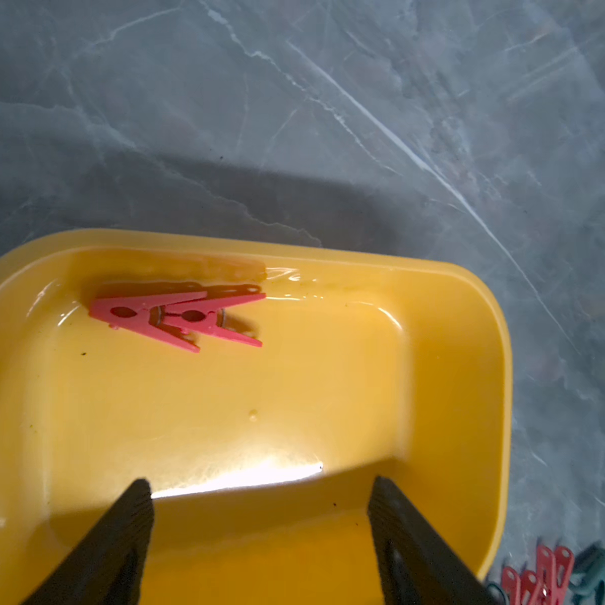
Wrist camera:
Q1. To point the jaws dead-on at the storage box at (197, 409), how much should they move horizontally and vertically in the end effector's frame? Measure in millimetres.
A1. 39 millimetres left and 44 millimetres down

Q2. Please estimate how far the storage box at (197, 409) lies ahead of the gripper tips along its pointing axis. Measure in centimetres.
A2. approximately 7.9 centimetres

